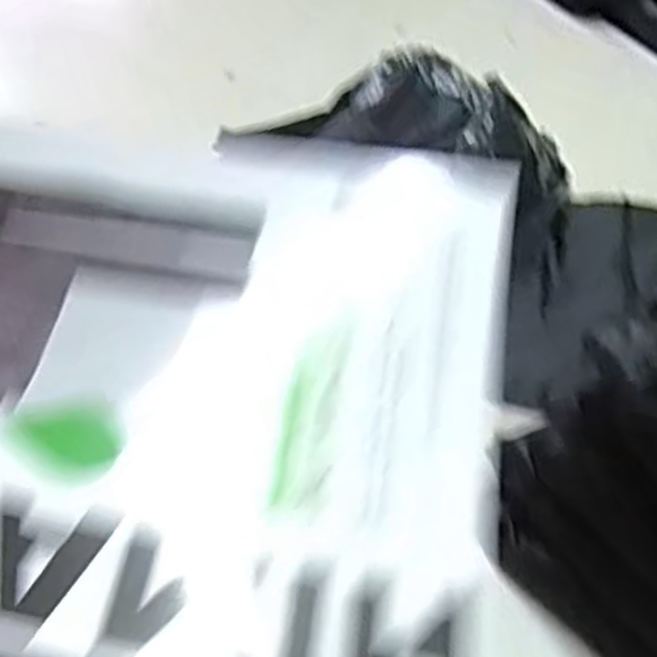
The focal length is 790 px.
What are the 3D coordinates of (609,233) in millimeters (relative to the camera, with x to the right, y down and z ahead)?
(240, -73, 821)

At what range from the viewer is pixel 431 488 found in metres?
0.252

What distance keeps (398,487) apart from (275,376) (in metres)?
0.057

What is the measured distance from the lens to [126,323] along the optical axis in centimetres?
28.5

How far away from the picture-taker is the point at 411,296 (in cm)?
30.0

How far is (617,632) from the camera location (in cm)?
51.0

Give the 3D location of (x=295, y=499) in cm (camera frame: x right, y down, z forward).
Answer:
(-1.0, 5.3, 24.5)

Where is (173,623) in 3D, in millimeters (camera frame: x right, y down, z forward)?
(-41, 80, 204)

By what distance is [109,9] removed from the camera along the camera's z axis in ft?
3.968

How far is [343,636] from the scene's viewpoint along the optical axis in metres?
0.217

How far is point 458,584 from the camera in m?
0.232

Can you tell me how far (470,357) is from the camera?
0.291 m

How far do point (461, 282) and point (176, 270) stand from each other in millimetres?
102

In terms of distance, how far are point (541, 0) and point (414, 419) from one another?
1000mm

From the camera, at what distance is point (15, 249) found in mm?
300

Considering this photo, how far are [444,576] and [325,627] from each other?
38 millimetres
